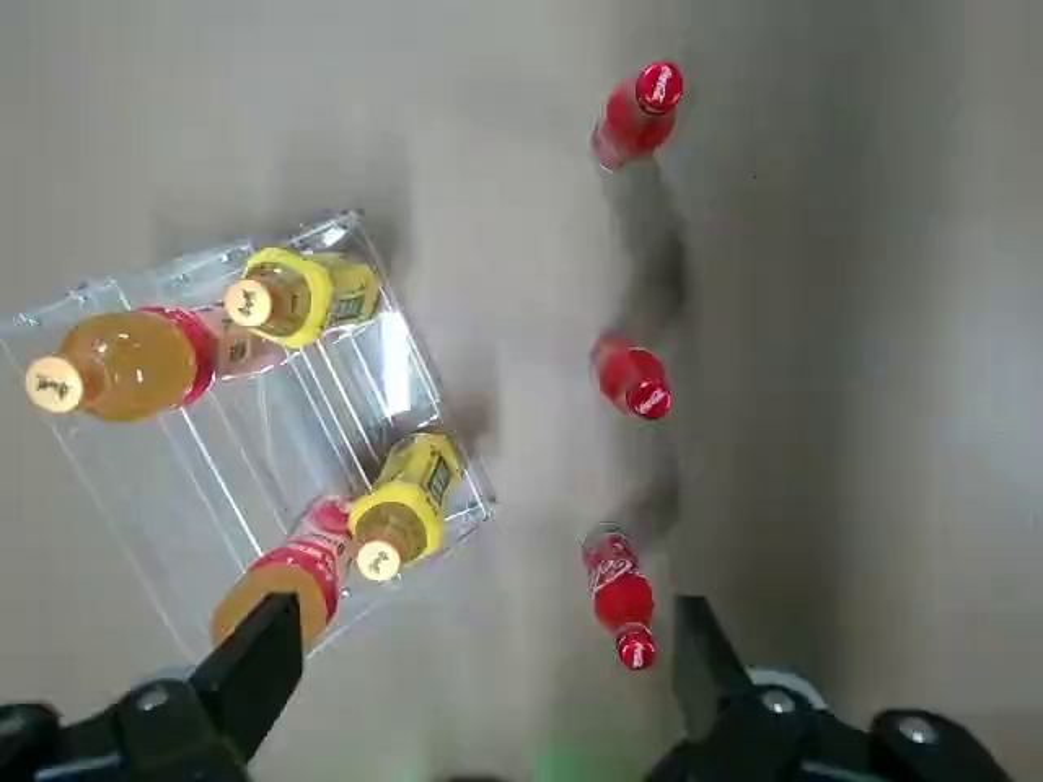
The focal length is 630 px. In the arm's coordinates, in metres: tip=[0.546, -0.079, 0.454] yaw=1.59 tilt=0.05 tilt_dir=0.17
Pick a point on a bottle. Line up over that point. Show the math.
Bottle: pixel (636, 126)
Where the gripper would land: (519, 367)
Error right in the picture ≈ 0.083 m
Error up in the picture ≈ 0.183 m
Picture right, in the arm's axes = (cos(yaw), sin(yaw)) = (cos(1.59), sin(1.59)) = (-0.019, 1.000)
Picture up, in the arm's axes = (-sin(yaw), cos(yaw)) = (-1.000, -0.019)
Move = error right * picture right + error up * picture up = 0.083 * (-0.019, 1.000) + 0.183 * (-1.000, -0.019) = (-0.185, 0.080) m
Goal = tip + move = (0.546, -0.079) + (-0.185, 0.080) = (0.361, 0.001) m
Length of the move = sqrt((-0.185)^2 + 0.080^2) = 0.202 m
Lined up before moving (within 0.02 m)? 0.202 >= 0.02, so no
